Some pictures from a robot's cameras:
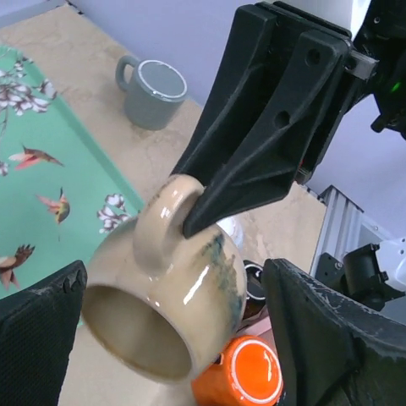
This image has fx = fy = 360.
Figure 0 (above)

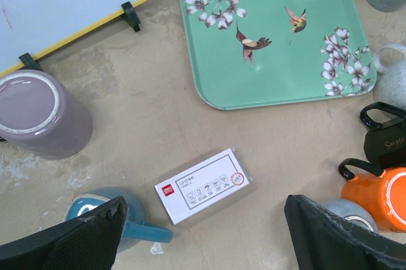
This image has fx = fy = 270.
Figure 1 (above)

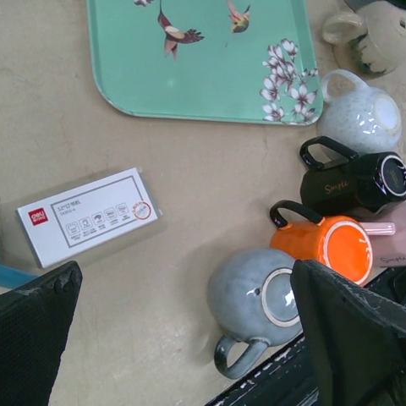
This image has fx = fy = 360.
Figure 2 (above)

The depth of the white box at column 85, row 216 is 32 cm.
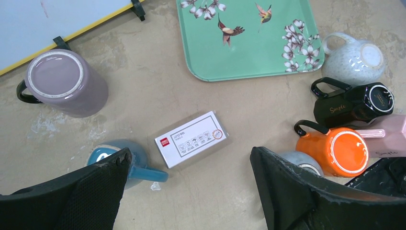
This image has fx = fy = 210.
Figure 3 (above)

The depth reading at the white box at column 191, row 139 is 35 cm.
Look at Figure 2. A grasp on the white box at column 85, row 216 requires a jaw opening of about 5 cm.
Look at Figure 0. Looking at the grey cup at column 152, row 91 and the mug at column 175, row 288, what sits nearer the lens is the mug.
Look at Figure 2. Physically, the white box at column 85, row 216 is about 11 cm in length.
